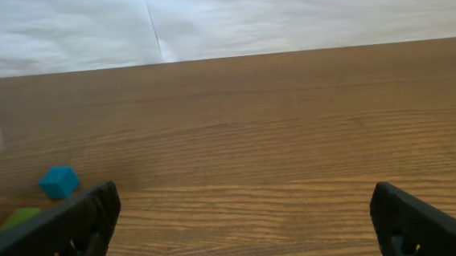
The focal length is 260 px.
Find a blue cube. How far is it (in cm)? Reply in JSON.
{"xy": [59, 182], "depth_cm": 31.3}
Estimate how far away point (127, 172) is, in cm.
34.6
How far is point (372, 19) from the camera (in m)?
0.57
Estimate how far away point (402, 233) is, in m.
0.08
